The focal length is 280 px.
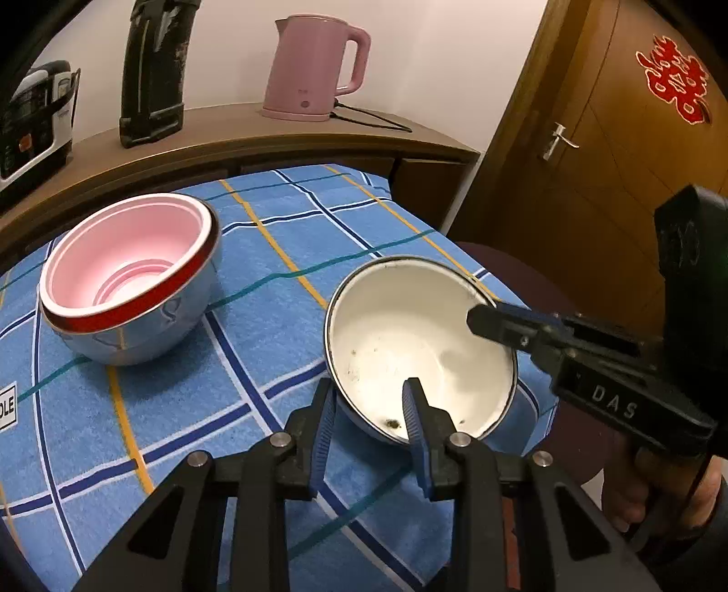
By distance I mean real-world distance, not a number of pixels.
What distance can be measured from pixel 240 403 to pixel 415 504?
0.11 m

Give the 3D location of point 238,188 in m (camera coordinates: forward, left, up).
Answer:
(0.276, 0.147, 0.143)

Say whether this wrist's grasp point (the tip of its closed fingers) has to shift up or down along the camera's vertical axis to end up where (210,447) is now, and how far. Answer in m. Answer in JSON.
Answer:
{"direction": "down", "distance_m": 0.034}

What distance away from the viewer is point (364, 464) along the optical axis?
0.13 m

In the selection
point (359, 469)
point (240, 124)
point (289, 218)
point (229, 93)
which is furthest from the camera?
point (229, 93)

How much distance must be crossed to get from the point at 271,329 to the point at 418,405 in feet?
0.36

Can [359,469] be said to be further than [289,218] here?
No

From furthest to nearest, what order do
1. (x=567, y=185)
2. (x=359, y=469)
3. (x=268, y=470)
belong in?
(x=567, y=185) > (x=359, y=469) > (x=268, y=470)

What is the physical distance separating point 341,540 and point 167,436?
10.2cm

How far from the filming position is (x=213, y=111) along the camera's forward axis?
0.41 meters

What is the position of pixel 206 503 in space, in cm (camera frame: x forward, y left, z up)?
(5.1, 4.1, -4.9)

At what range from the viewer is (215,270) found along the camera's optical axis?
5.28 inches

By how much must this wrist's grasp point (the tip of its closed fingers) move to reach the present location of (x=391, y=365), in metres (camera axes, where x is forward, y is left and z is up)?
(0.027, -0.015, 0.004)

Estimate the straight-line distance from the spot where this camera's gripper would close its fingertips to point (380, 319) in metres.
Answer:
0.04

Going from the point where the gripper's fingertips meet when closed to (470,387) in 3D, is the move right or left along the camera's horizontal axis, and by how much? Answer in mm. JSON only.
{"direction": "right", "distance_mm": 62}

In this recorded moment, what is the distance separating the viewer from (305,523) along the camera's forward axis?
0.328 feet

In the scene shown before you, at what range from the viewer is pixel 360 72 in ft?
1.33

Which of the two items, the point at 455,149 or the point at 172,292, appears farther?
the point at 455,149

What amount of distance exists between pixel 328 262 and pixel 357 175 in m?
0.23

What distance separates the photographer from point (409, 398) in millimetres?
107

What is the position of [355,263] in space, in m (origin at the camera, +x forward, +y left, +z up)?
(0.237, 0.009, 0.042)

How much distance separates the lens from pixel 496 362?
148 mm

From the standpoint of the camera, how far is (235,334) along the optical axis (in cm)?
16.1

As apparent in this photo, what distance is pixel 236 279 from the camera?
189 mm

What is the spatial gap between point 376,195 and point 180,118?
1.107 ft

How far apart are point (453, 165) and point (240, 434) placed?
756 millimetres

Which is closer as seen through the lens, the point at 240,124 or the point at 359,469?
the point at 359,469
